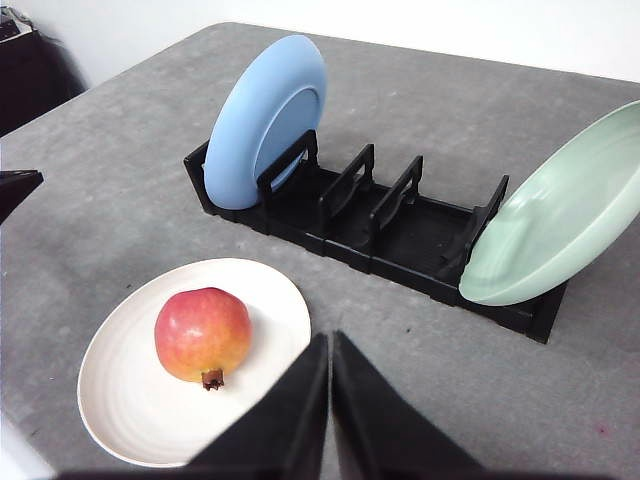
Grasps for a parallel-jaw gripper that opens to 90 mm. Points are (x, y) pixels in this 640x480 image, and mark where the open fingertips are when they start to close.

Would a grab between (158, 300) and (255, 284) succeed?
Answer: No

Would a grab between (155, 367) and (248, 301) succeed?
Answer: Yes

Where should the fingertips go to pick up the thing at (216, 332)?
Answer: [[152, 363], [251, 304]]

